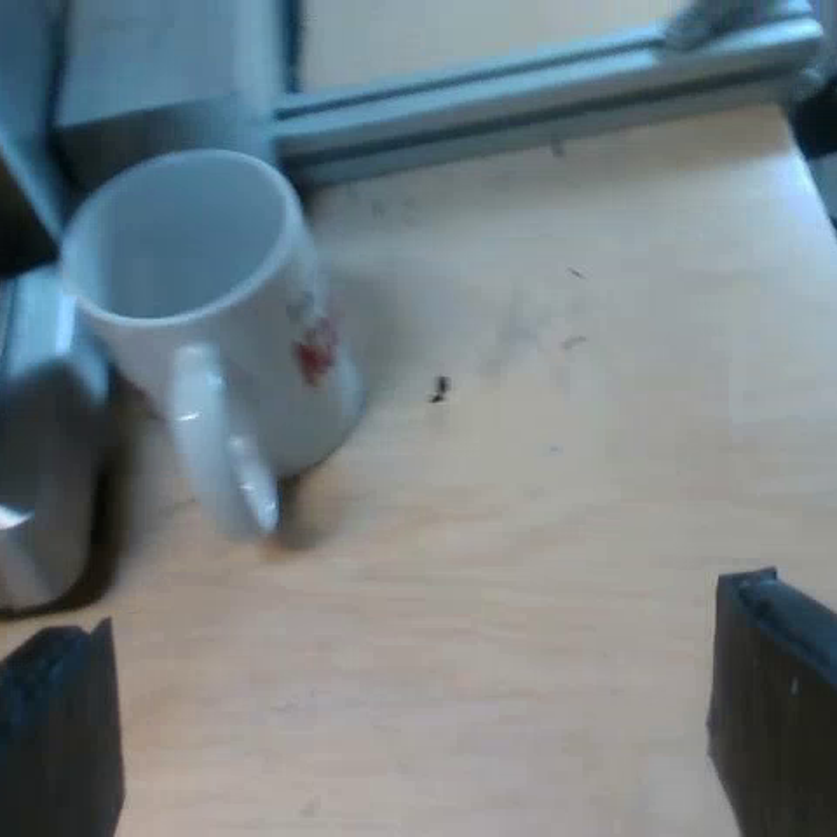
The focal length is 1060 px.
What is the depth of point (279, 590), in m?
0.38
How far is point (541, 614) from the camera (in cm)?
35.2
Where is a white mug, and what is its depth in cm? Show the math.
Position in the image: (189, 265)
Opposite edges: (136, 168), (318, 459)
Span in the image = √((318 - 136)² + (459 - 168)²) = 343 px
Real span ≈ 12.2 cm
Distance = focal length · real span / span in the image = 1060 · 12.2 / 343 = 37.7 cm
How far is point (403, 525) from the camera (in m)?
0.38
